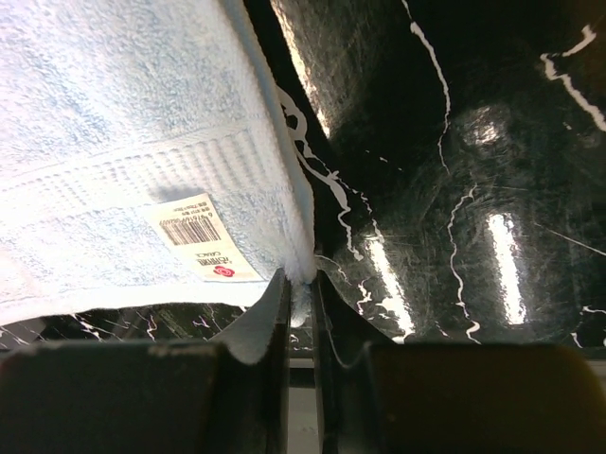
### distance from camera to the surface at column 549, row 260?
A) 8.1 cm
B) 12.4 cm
B

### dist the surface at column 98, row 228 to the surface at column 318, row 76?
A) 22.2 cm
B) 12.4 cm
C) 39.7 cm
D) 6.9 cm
B

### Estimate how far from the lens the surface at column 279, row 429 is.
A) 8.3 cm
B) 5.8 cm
A

